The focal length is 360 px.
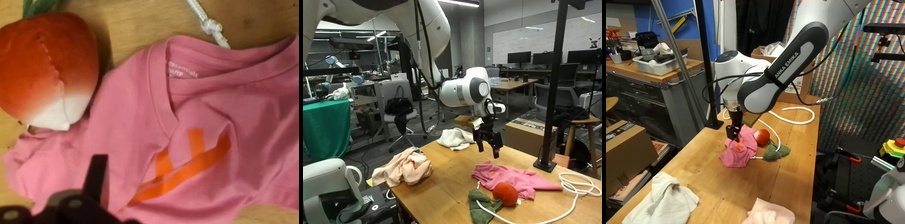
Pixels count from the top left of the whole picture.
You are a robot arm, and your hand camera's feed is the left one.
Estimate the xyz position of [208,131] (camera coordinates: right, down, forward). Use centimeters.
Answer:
(4.1, 1.4, 25.4)

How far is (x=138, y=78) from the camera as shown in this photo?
254 mm

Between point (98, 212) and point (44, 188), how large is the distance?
0.18m

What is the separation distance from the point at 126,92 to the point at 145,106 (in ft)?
0.06

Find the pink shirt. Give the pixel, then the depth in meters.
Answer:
(127,115), 0.254 meters

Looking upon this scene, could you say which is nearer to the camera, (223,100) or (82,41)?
(82,41)

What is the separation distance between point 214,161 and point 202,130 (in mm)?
26

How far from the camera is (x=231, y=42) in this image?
25.7 cm

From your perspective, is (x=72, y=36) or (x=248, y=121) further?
(x=248, y=121)

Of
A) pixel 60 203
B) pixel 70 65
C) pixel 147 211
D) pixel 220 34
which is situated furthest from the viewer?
pixel 147 211

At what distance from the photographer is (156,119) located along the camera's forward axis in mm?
254

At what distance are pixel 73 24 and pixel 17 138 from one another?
13.3 cm

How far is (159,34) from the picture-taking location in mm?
264

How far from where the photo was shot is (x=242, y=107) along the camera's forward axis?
0.25m

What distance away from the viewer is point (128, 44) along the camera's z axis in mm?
270

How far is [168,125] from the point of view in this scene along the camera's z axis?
0.25m

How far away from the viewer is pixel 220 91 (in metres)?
0.25

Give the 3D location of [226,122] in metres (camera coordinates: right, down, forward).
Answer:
(0.054, 0.007, 0.253)

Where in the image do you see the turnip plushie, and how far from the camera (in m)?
[41, 66], 0.213 m
